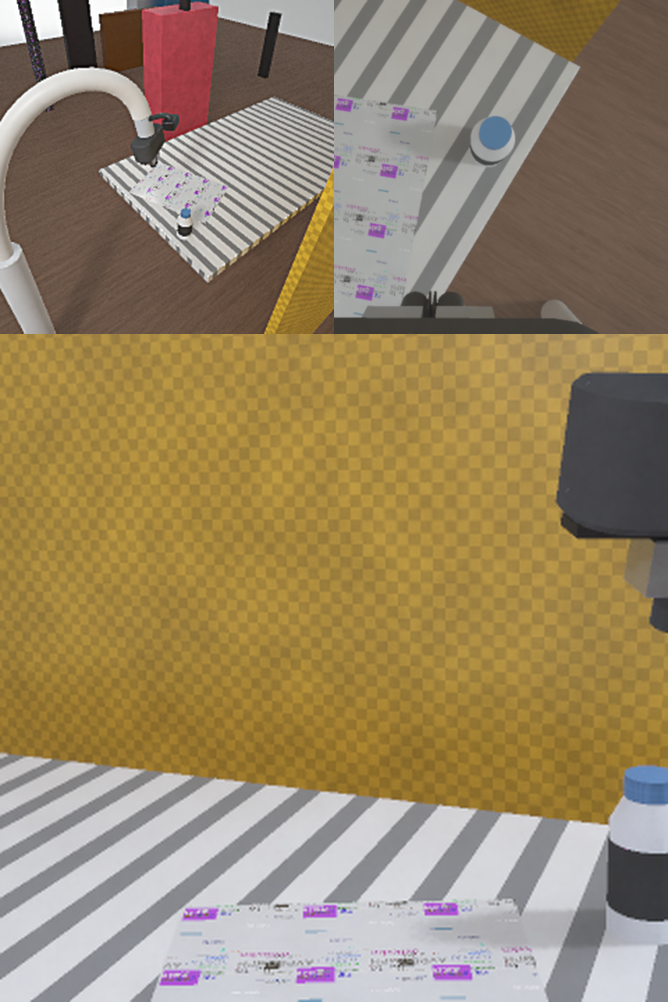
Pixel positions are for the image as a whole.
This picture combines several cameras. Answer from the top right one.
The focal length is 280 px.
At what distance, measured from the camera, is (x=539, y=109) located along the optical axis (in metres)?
0.368

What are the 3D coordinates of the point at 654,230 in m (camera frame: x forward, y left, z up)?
(1.039, -0.503, -0.213)

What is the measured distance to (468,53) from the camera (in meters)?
0.365

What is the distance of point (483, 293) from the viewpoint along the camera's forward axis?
94.7cm

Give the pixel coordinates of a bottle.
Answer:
(493,140)

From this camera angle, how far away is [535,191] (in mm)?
1005

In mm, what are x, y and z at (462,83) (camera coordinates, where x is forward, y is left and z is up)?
(359, 51, 108)

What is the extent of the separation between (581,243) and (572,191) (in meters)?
0.176

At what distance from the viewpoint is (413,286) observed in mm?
326

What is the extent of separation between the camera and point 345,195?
326mm

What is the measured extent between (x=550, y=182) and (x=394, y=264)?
75.2 centimetres

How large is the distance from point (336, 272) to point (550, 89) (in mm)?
352

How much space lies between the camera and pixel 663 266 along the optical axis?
3.377 ft

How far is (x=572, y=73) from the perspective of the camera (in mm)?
378
